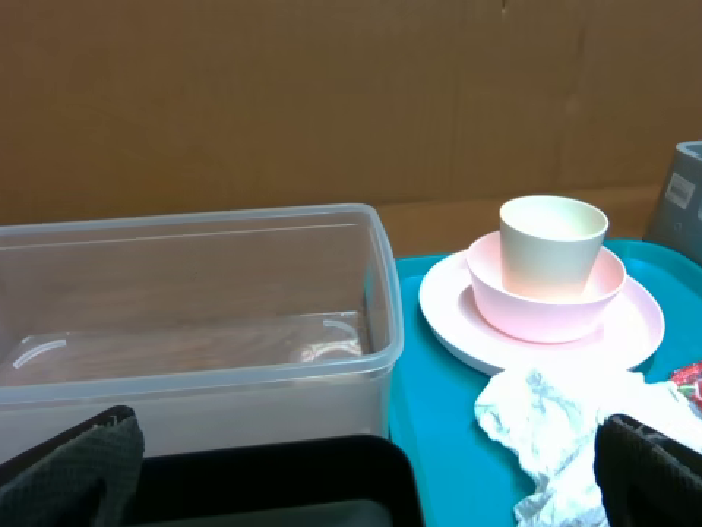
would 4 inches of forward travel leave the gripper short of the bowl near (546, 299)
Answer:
Yep
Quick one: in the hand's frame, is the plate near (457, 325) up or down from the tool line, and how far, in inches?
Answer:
Move 5.1 inches down.
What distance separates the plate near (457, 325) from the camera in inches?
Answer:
14.4 inches.
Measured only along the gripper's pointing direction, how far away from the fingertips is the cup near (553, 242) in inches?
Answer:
About 8.9 inches, forward only.
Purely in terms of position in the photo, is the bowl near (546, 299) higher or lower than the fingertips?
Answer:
The bowl near (546, 299) is higher in the photo.
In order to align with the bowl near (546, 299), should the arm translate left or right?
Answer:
Confirmed: right.
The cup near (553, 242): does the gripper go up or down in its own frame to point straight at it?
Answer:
The gripper should go down.
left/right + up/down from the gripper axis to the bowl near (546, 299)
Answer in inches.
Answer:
It's 5.0 inches right and 4.0 inches down.
